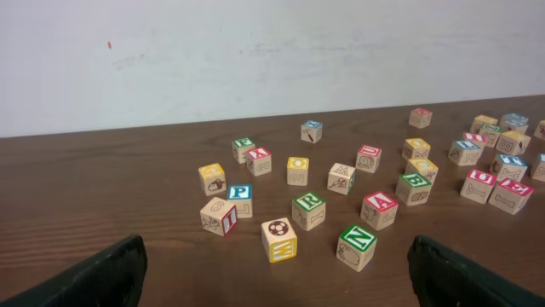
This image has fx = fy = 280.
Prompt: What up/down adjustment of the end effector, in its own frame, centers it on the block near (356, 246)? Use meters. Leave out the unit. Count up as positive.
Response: -0.13

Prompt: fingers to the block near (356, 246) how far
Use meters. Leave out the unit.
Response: 0.20

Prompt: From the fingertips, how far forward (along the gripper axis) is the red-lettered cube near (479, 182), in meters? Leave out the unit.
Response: 0.23

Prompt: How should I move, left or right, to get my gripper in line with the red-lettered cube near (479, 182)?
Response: right

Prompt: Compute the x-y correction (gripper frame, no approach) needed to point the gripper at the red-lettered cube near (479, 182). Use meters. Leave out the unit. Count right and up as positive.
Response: (0.27, -0.12)

